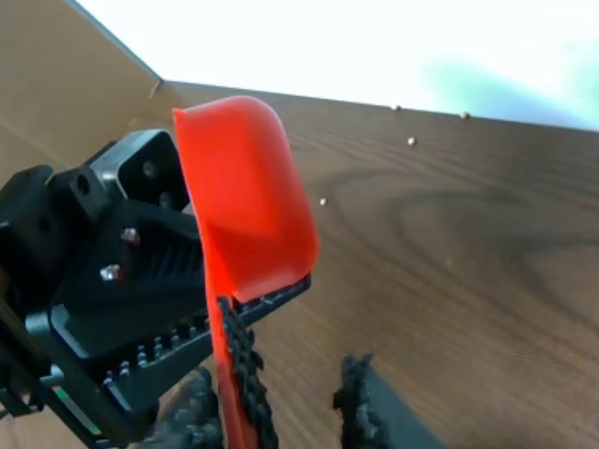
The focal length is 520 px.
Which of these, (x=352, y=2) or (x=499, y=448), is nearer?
(x=499, y=448)

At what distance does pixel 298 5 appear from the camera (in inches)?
17.77

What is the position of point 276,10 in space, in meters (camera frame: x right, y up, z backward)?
(-0.022, 0.199, -0.481)

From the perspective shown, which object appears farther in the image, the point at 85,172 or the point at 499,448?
the point at 499,448

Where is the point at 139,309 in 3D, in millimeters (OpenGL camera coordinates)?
(-52, -28, -163)

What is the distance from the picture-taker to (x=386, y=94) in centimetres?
50.7

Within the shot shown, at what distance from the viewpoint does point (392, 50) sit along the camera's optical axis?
43.1 cm

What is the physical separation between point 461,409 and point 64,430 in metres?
0.453

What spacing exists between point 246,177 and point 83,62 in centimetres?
80.4

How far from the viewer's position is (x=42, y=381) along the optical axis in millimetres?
167

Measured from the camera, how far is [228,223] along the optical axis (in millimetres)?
141

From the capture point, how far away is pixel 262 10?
19.55 inches

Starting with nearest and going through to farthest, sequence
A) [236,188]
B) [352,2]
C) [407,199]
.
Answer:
[236,188]
[352,2]
[407,199]

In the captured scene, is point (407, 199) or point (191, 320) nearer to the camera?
point (191, 320)

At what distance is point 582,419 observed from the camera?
0.970 feet

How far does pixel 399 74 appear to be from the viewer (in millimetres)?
459

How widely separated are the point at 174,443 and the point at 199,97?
2.491 feet

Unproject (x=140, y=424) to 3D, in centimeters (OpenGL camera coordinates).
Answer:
(-5.8, -7.3, -18.4)

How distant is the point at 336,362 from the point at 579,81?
25.8 cm

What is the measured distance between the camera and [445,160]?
446mm

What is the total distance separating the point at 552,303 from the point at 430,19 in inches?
8.22

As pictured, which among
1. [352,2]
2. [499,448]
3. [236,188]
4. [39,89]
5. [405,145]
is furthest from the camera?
[39,89]

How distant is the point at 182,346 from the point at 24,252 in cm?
6.0
